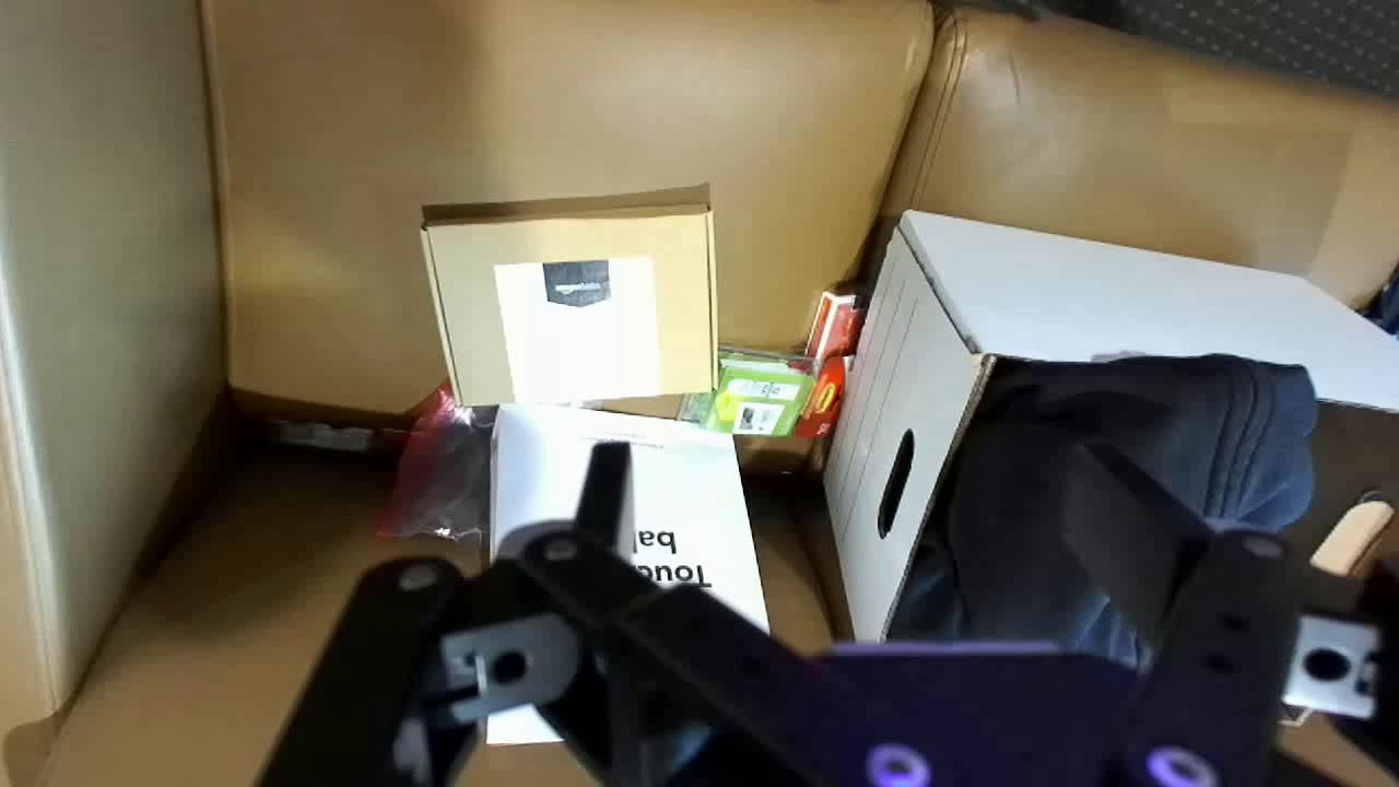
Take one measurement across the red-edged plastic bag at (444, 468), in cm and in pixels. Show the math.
True span ~ 8.9 cm
Edge pixels: (401, 455), (488, 483)
Span in the image = sqrt((488 - 401)**2 + (483 - 455)**2) = 91 px
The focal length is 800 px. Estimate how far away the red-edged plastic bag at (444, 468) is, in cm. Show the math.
Distance = focal length * true span / span in the image = 800 * 8.9 / 91 = 78.2 cm
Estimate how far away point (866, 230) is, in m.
0.74
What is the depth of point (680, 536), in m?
0.73
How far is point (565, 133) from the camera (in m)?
0.67
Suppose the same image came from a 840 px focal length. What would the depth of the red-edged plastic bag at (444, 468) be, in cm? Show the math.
Distance = focal length * true span / span in the image = 840 * 8.9 / 91 = 82.2 cm
